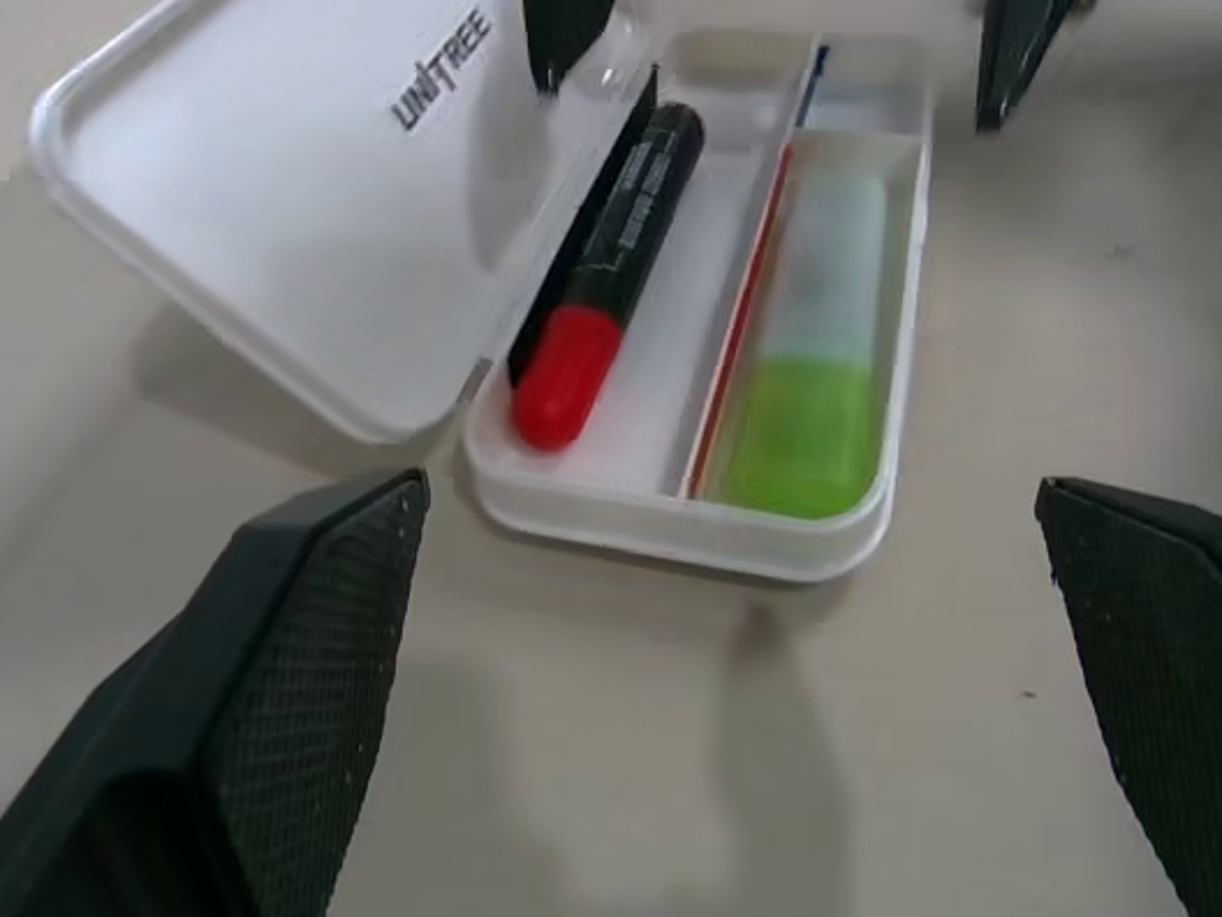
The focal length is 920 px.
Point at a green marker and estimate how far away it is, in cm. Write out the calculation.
Location: (806, 422)
Edge pixels: (760, 332), (876, 352)
Span in pixels = √((876 − 760)² + (352 − 332)²) = 118 px
True span ≈ 2.5 cm
Distance = focal length × true span / span in pixels = 920 × 2.5 / 118 = 19.5 cm
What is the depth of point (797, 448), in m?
0.176
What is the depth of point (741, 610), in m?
0.171
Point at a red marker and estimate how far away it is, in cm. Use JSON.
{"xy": [561, 387], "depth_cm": 18.7}
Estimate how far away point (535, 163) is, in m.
0.225
